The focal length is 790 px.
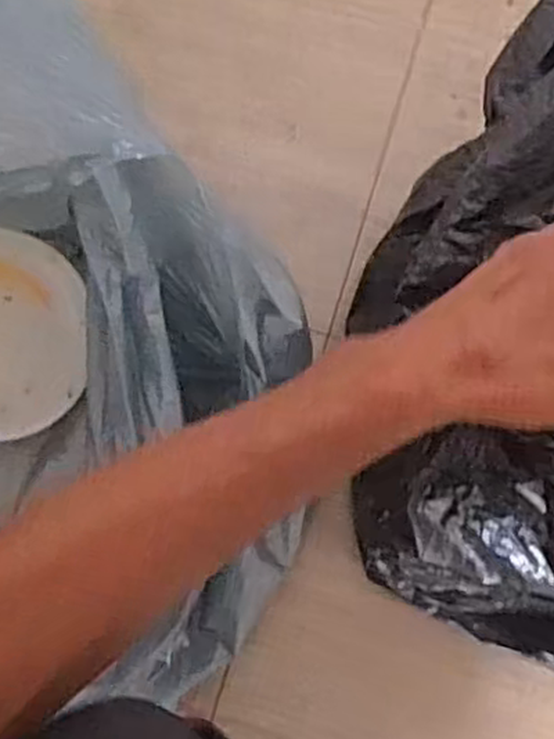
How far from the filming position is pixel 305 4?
0.77m

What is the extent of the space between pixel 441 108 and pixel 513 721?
20.26 inches

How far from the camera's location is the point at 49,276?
0.61m

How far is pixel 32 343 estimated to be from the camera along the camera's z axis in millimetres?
616

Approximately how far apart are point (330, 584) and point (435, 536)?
0.339 feet

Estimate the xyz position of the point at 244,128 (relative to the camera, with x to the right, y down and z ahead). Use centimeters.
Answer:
(-3.2, -21.4, 70.2)

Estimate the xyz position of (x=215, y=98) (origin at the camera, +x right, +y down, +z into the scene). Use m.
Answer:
(-0.058, -0.240, 0.700)

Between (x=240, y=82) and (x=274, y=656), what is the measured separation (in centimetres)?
49.0

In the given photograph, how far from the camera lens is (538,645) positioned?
0.58 metres

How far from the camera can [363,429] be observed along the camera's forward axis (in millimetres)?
287

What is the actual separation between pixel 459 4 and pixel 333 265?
295mm

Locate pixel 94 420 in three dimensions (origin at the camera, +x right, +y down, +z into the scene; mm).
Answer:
(-140, 38, 583)

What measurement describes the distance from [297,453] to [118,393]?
302mm

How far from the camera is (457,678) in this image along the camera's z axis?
1.993ft

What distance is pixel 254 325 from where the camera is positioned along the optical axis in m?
0.58

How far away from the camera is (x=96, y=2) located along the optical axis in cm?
72.0

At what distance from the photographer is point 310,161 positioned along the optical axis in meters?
0.71
